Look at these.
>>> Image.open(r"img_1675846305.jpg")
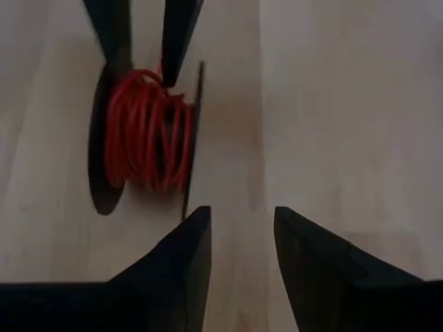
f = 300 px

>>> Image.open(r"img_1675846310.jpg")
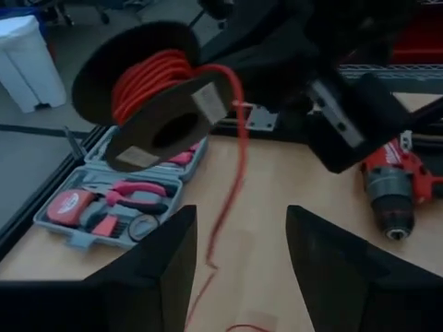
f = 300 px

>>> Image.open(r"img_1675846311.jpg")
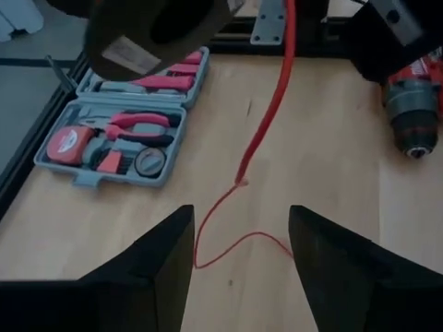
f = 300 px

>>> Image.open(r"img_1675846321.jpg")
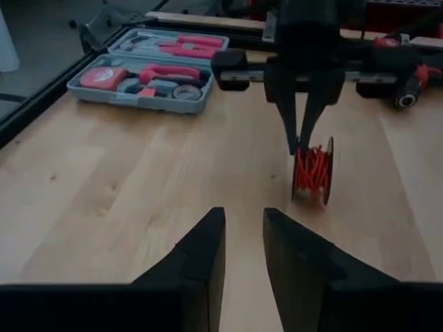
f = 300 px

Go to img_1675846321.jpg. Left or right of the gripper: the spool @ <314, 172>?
Right
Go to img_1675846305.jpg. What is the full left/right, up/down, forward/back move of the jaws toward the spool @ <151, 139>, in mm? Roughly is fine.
Left 35 mm, then up 27 mm, then forward 13 mm
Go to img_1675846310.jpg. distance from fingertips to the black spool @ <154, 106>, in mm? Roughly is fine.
58 mm
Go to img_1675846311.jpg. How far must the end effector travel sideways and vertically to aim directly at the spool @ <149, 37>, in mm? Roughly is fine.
Left 31 mm, then up 62 mm
